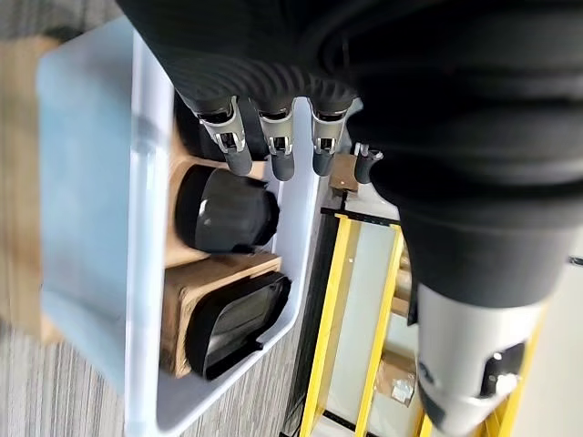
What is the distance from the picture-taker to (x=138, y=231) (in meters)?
0.255

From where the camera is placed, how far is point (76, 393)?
0.666m

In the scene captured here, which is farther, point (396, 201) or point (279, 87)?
point (279, 87)

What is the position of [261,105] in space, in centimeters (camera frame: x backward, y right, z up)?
(-12.2, -1.5, 5.6)

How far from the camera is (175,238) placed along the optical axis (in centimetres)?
36.9

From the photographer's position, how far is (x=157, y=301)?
0.920 feet

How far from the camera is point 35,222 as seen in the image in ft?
1.316

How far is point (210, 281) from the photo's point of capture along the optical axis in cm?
41.1

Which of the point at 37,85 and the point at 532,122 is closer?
the point at 532,122

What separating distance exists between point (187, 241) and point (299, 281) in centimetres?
30.6

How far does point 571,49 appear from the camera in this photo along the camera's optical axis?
3.8 centimetres

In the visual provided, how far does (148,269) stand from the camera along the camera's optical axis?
26.5 centimetres

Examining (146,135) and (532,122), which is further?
(146,135)

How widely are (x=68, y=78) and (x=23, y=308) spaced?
0.357 m

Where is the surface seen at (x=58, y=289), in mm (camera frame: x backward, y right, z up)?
(-387, -325, -74)

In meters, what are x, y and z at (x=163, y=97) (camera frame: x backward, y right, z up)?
(-0.243, -0.114, 0.118)

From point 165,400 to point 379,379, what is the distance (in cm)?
155.2

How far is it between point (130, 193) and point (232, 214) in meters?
0.209

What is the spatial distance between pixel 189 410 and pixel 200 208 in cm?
27.3

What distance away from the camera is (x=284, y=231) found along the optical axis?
2.051 feet

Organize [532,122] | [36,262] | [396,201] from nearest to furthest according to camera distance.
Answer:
[532,122] → [396,201] → [36,262]

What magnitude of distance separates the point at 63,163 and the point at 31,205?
11.1 centimetres

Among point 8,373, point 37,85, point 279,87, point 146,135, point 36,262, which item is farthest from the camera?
point 8,373
